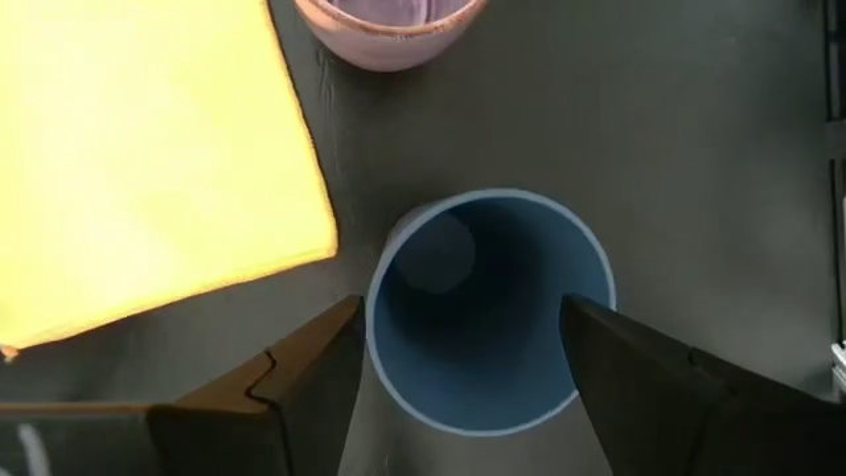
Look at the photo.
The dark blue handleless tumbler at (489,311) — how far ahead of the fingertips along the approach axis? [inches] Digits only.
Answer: 3.9
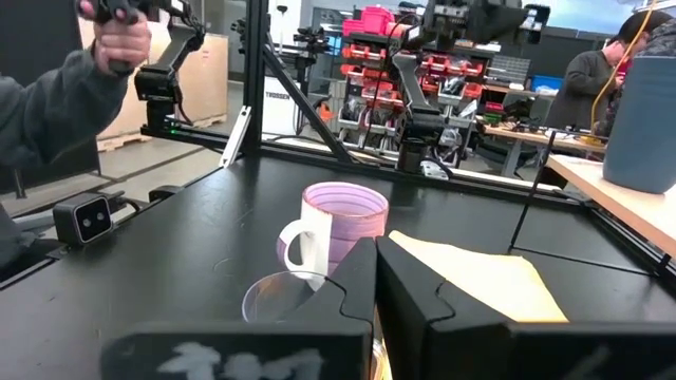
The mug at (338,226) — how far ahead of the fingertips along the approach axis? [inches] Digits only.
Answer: 7.1
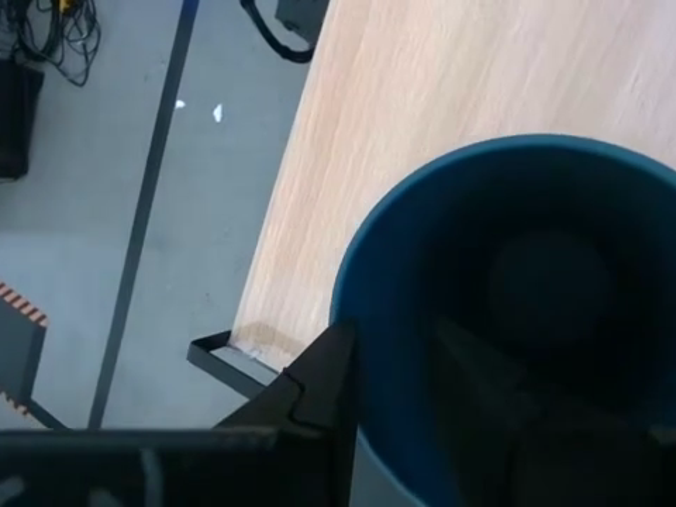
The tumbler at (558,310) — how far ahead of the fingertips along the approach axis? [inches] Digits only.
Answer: 2.4
